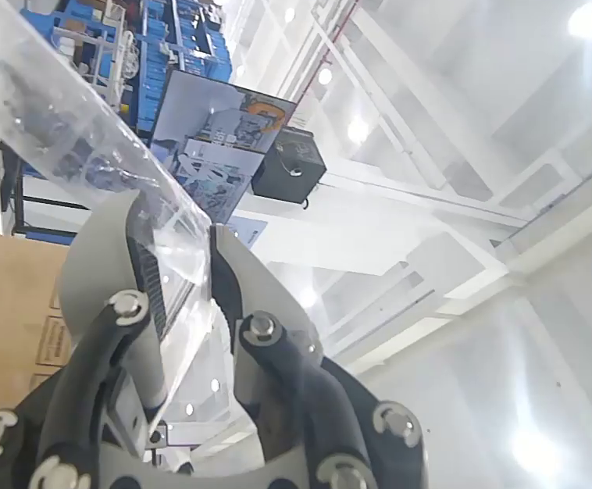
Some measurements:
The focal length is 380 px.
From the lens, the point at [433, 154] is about 17.2 feet away.
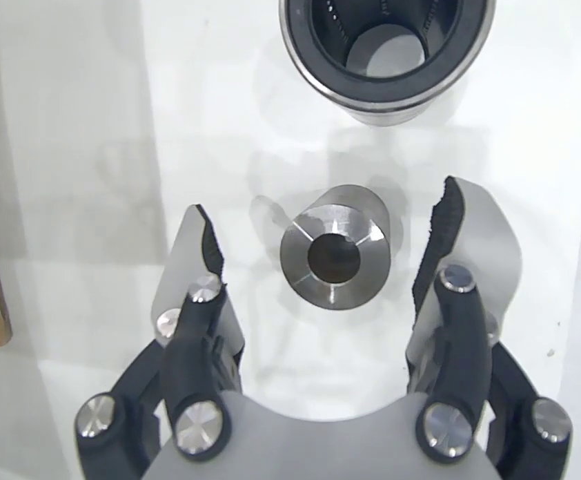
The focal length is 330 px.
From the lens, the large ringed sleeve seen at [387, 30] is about 0.4 feet away.
